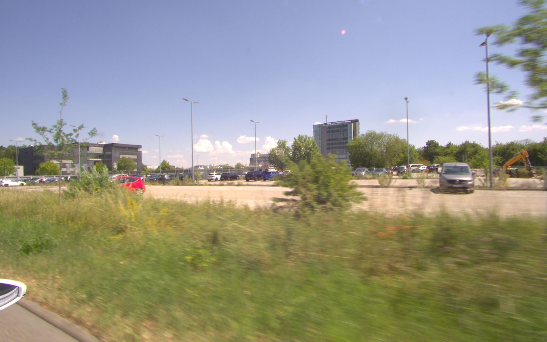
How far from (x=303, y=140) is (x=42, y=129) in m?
54.1

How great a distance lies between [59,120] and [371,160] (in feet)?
170

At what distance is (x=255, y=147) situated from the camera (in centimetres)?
5049

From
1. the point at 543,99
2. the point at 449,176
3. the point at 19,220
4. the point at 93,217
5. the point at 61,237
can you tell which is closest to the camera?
the point at 543,99

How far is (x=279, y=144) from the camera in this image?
218 feet

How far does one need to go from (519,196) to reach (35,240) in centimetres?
2021

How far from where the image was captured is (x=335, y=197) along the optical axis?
784 cm

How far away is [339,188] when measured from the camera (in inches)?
300

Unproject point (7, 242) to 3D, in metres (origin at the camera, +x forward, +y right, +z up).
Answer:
(5.92, -5.64, -1.34)

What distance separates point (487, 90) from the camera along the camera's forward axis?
4593 millimetres

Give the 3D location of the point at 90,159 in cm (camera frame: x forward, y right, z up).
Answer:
(1224, -803, 69)

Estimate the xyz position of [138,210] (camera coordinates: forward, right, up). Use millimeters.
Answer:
(6938, -3349, -819)

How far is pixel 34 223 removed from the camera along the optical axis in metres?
8.16

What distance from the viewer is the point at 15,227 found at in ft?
23.7

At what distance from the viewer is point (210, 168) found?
63564 mm

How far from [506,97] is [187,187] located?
28.2 metres

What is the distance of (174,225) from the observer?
20.0 ft

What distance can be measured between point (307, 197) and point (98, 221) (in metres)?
5.36

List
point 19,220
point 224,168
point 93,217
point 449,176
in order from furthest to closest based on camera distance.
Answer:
point 224,168
point 449,176
point 19,220
point 93,217

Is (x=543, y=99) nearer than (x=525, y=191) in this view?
Yes

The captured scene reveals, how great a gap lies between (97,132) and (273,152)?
184 ft

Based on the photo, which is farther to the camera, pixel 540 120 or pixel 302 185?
pixel 302 185

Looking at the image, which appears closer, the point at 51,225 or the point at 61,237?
the point at 61,237
